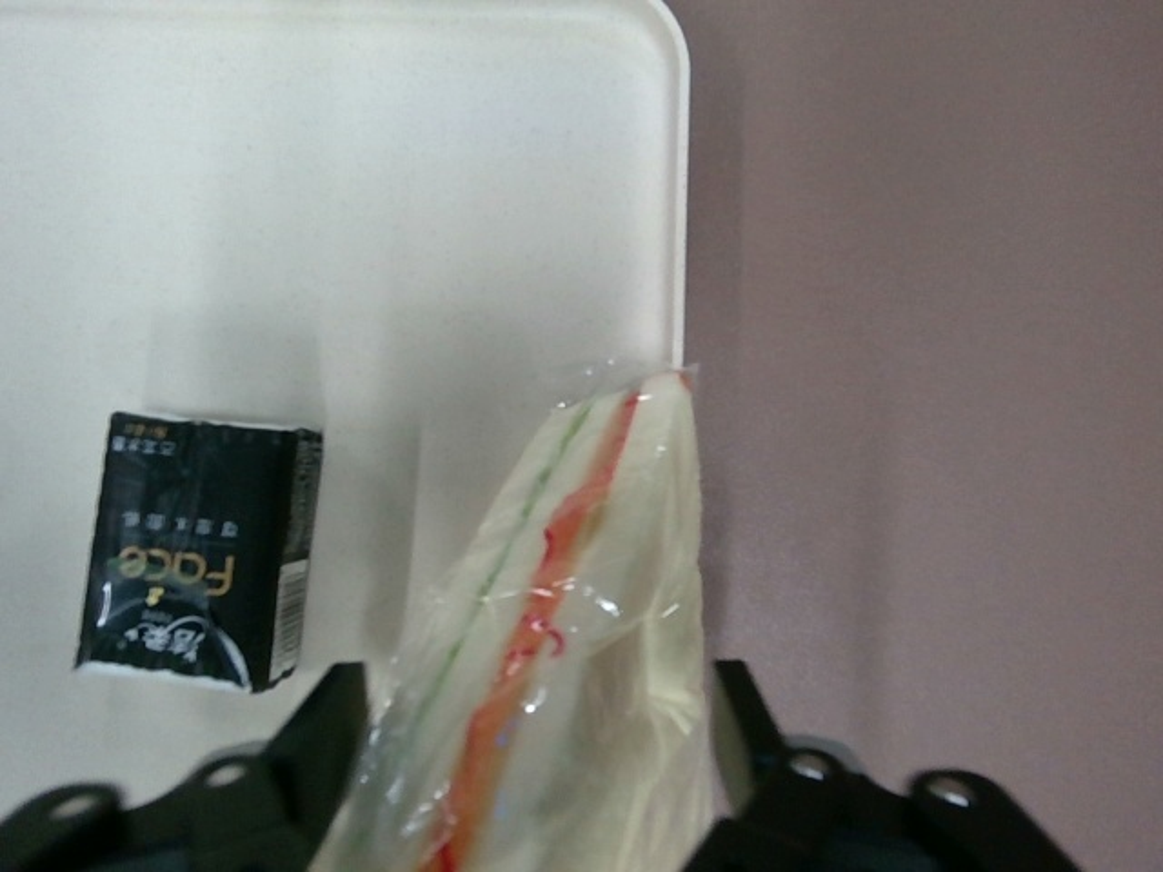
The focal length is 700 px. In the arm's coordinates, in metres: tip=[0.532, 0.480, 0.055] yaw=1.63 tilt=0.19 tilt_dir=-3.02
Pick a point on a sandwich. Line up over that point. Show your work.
Sandwich: pixel (546, 616)
Spot straight below the gripper: (545, 677)
Gap right in the picture: about 0.000 m
Gap up in the picture: about 0.014 m
Picture right, in the arm's axes = (cos(yaw), sin(yaw)) = (cos(1.63), sin(1.63)) = (-0.059, 0.998)
Picture up, in the arm's axes = (-sin(yaw), cos(yaw)) = (-0.998, -0.059)
Move = gap right * picture right + gap up * picture up = 0.000 * (-0.059, 0.998) + 0.014 * (-0.998, -0.059) = (-0.014, -0.001) m
New position = tip + move = (0.532, 0.480) + (-0.014, -0.001) = (0.518, 0.479) m
Distance to move = sqrt((-0.014)^2 + (-0.001)^2) = 0.014 m
Already lined up (within 0.02 m)? 0.014 < 0.02, so yes
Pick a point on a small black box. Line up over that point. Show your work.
Small black box: pixel (198, 553)
Spot straight below the gripper: (545, 677)
Gap right in the picture: about -0.098 m
Gap up in the picture: about 0.025 m
Picture right, in the arm's axes = (cos(yaw), sin(yaw)) = (cos(1.63), sin(1.63)) = (-0.059, 0.998)
Picture up, in the arm's axes = (-sin(yaw), cos(yaw)) = (-0.998, -0.059)
Move = gap right * picture right + gap up * picture up = -0.098 * (-0.059, 0.998) + 0.025 * (-0.998, -0.059) = (-0.019, -0.099) m
New position = tip + move = (0.532, 0.480) + (-0.019, -0.099) = (0.513, 0.381) m
Distance to move = sqrt((-0.019)^2 + (-0.099)^2) = 0.101 m
Already lined up (within 0.02 m)? 0.101 >= 0.02, so no
